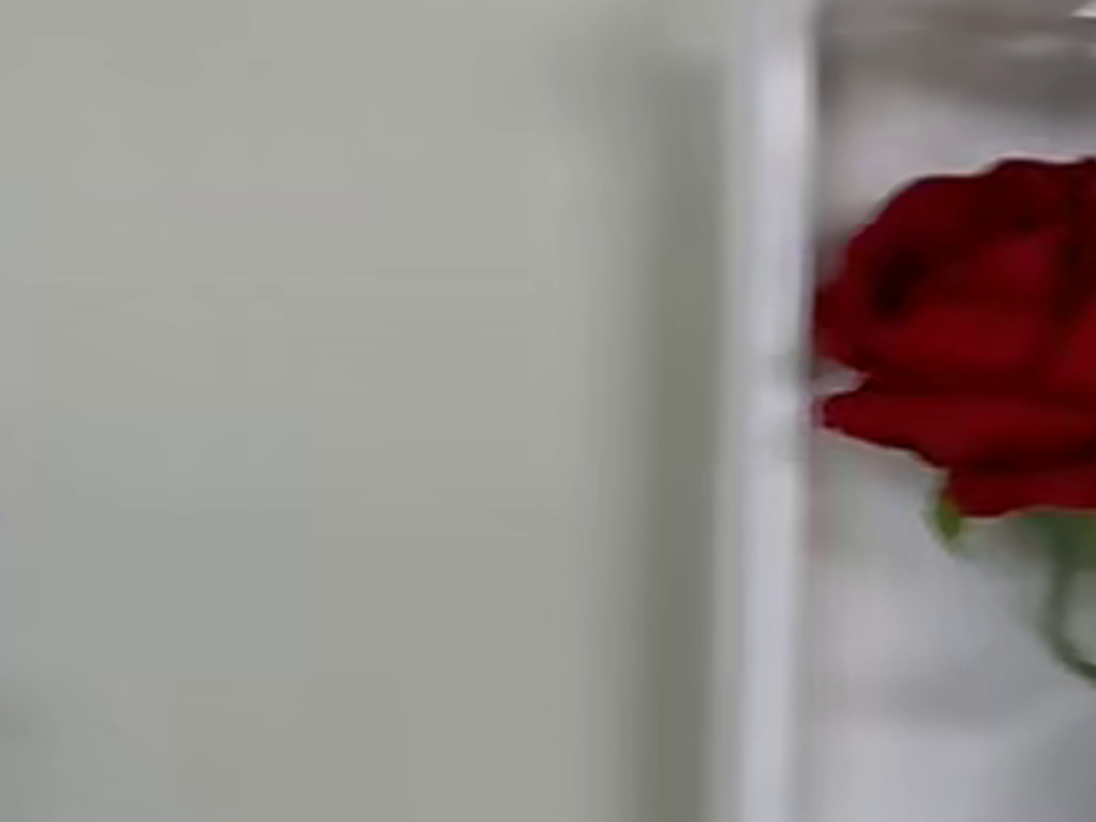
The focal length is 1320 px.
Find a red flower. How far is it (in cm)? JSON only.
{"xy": [1020, 335], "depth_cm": 26.3}
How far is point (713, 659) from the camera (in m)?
0.350
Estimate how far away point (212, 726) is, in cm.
34.0
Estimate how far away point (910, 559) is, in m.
0.342
